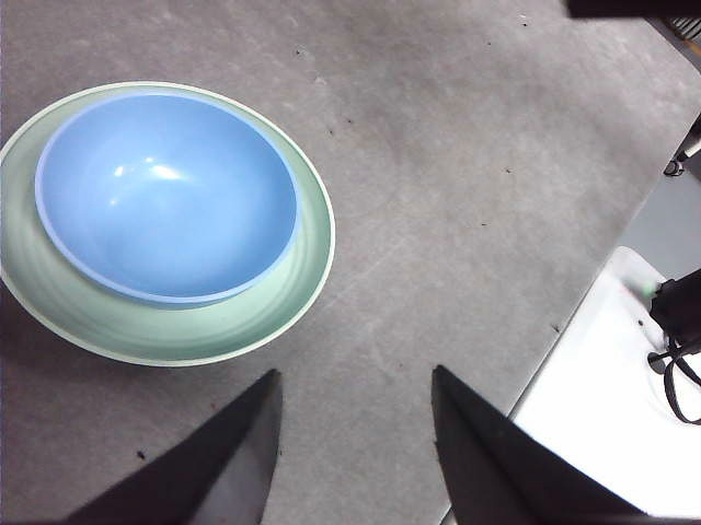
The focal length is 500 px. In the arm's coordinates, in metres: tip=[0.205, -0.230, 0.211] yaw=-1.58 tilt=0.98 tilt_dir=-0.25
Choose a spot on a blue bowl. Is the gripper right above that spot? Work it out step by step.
Blue bowl: pixel (169, 201)
Going straight down, the gripper lands at: (247, 496)
Gap right in the picture ≈ -0.074 m
Gap up in the picture ≈ 0.167 m
Picture right, in the arm's axes = (cos(yaw), sin(yaw)) = (cos(-1.58), sin(-1.58)) = (-0.009, -1.000)
Picture up, in the arm's axes = (-sin(yaw), cos(yaw)) = (1.000, -0.009)
Move = gap right · picture right + gap up · picture up = -0.074 · (-0.009, -1.000) + 0.167 · (1.000, -0.009) = (0.168, 0.072) m
New position = tip + move = (0.205, -0.230) + (0.168, 0.072) = (0.373, -0.158) m
Distance to move = √(0.168² + 0.072²) = 0.183 m
Lined up (within 0.02 m)? 0.183 ≥ 0.02, so no
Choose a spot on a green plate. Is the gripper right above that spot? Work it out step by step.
Green plate: pixel (113, 327)
Going straight down, the gripper lands at: (247, 496)
Gap right in the picture ≈ -0.083 m
Gap up in the picture ≈ 0.070 m
Picture right, in the arm's axes = (cos(yaw), sin(yaw)) = (cos(-1.58), sin(-1.58)) = (-0.009, -1.000)
Picture up, in the arm's axes = (-sin(yaw), cos(yaw)) = (1.000, -0.009)
Move = gap right · picture right + gap up · picture up = -0.083 · (-0.009, -1.000) + 0.070 · (1.000, -0.009) = (0.071, 0.082) m
New position = tip + move = (0.205, -0.230) + (0.071, 0.082) = (0.276, -0.148) m
Distance to move = √(0.071² + 0.082²) = 0.108 m
Lined up (within 0.02 m)? 0.108 ≥ 0.02, so no
